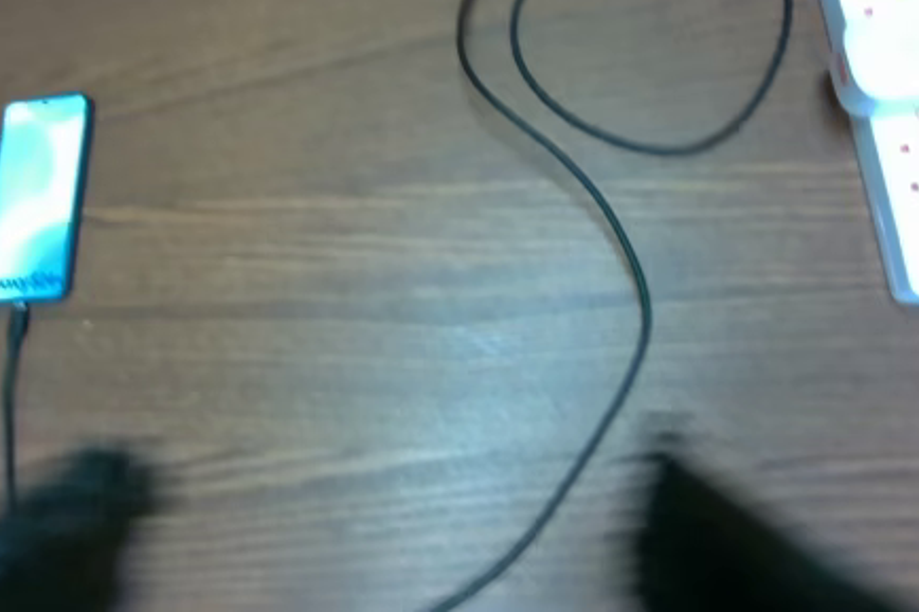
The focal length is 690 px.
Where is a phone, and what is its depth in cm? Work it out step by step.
Position in the image: (26, 270)
Opposite edges: (21, 302), (47, 98)
Apparent span = sqrt((47 - 21)**2 + (302 - 98)**2) = 206 px
Actual span ~ 15.7 cm
Distance from the camera = focal length * actual span / apparent span = 690 * 15.7 / 206 = 52.6 cm
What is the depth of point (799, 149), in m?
0.406
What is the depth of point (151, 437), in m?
0.441
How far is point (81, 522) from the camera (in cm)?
8.0
